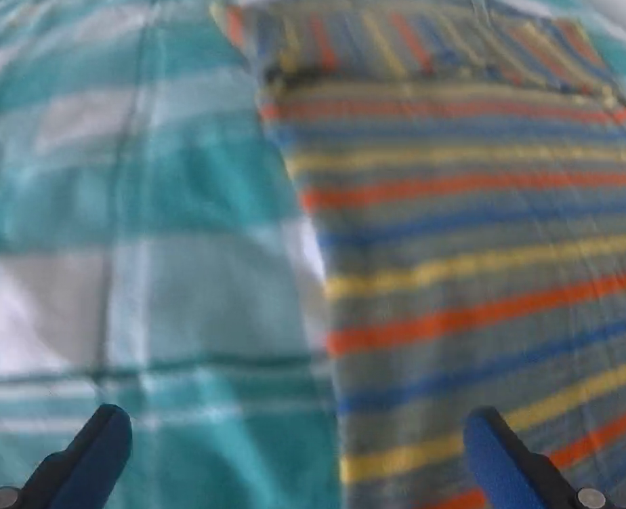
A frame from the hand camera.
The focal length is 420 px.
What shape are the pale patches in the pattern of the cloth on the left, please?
The pale patches are roughly rectangular.
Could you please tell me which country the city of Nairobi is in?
Nairobi is in Kenya.
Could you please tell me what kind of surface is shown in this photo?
A checked fabric cover, probably on a bed.
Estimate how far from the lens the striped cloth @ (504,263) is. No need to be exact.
~20 cm
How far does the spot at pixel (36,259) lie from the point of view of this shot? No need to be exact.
~20 cm
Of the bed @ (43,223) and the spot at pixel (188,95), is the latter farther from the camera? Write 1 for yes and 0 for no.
1
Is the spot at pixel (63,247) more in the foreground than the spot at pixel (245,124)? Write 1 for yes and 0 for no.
1
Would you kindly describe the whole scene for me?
A greyish fabric item with red-orange, blue and yellow stripes lies on a teal and white checked cloth. The two tips of a gripper, dark with blue pads, reach in from the bottom of the view. The picture is rather blurry.
